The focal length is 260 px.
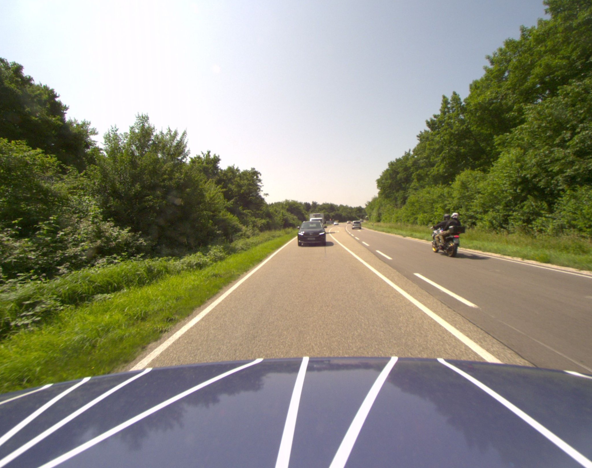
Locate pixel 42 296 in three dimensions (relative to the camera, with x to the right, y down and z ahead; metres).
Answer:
(-4.51, 1.11, 4.89)

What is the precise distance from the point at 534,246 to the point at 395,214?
38542mm

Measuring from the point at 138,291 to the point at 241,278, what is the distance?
2.80 meters

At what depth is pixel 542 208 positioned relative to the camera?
44.6 feet

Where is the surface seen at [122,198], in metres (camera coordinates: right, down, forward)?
(-8.09, -1.69, 12.55)

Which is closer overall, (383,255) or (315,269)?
(315,269)

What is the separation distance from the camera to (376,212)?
238 ft

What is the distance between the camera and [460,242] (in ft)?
28.9

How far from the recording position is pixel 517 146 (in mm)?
17508

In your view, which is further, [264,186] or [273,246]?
[264,186]

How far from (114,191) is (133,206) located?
1.15 meters

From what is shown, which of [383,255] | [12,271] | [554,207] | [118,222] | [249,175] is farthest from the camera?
[249,175]

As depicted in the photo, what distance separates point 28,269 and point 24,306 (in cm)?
342

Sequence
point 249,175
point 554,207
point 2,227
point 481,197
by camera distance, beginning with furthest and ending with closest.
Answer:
point 249,175 → point 481,197 → point 554,207 → point 2,227

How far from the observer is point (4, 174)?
996cm

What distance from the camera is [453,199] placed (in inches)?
877

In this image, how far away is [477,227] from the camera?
799 centimetres

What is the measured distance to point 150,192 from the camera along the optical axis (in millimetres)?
13272

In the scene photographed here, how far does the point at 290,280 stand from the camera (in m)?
7.66

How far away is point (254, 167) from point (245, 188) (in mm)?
3679

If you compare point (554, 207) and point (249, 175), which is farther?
point (249, 175)

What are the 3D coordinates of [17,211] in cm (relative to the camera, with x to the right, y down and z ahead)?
(-855, -71, 841)

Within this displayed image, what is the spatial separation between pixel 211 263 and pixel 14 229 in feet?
19.8
